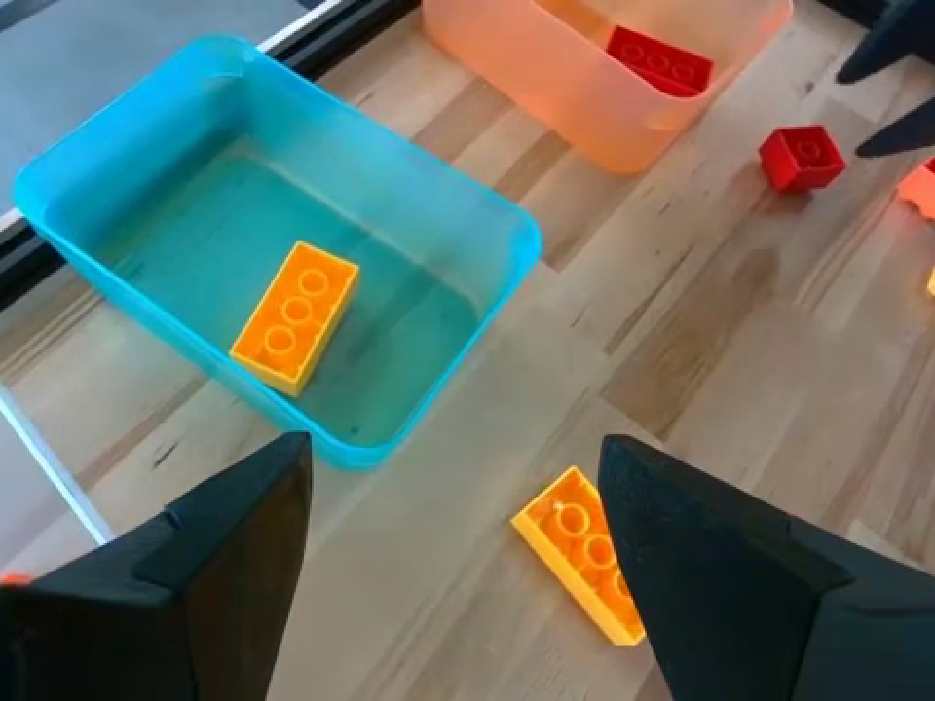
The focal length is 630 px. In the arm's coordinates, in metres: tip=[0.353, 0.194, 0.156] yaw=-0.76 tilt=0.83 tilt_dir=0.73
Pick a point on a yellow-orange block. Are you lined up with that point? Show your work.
Yellow-orange block: pixel (285, 333)
Going straight down, the gripper lands at: (399, 590)
Error right in the image ~ -0.052 m
Error up in the image ~ 0.101 m
Image right, in the arm's axes = (cos(yaw), sin(yaw)) = (cos(-0.76), sin(-0.76)) = (0.725, -0.689)
Image up, in the arm's axes = (-sin(yaw), cos(yaw)) = (0.689, 0.725)
Move = error right * image right + error up * image up = -0.052 * (0.725, -0.689) + 0.101 * (0.689, 0.725) = (0.032, 0.109) m
Target = tip + move = (0.353, 0.194) + (0.032, 0.109) = (0.385, 0.303) m
Length of the move = sqrt(0.032**2 + 0.109**2) = 0.114 m
Lined up (within 0.02 m)? 0.114 >= 0.02, so no
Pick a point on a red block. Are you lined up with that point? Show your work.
Red block: pixel (801, 156)
Going straight down, the gripper lands at: (399, 590)
Error right in the image ~ 0.227 m
Error up in the image ~ 0.232 m
Image right, in the arm's axes = (cos(yaw), sin(yaw)) = (cos(-0.76), sin(-0.76)) = (0.725, -0.689)
Image up, in the arm's axes = (-sin(yaw), cos(yaw)) = (0.689, 0.725)
Move = error right * image right + error up * image up = 0.227 * (0.725, -0.689) + 0.232 * (0.689, 0.725) = (0.324, 0.012) m
Target = tip + move = (0.353, 0.194) + (0.324, 0.012) = (0.677, 0.206) m
Length of the move = sqrt(0.324**2 + 0.012**2) = 0.324 m
Lined up (within 0.02 m)? 0.324 >= 0.02, so no
